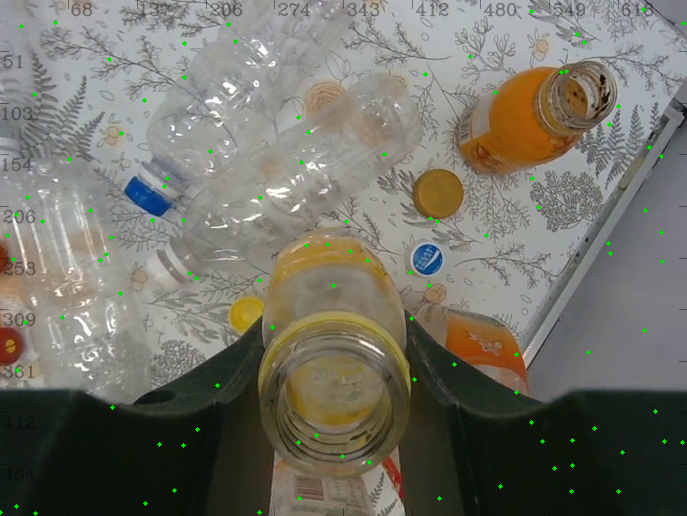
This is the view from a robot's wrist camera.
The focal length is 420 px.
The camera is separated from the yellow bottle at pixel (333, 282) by 4.8 in.
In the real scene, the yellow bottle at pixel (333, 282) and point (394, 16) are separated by 11.7 in, point to point.
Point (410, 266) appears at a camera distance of 13.6 in.
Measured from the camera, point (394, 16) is 13.1 in away.
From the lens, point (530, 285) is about 14.4 in away.
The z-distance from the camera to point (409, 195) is 13.6 in.
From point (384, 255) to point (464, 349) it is 5.6 in.
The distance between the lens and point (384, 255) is 13.6 in.
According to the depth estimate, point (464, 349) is 8.5 in from the camera.
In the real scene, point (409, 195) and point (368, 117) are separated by 2.7 in, point to point.
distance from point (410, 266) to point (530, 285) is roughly 4.4 in
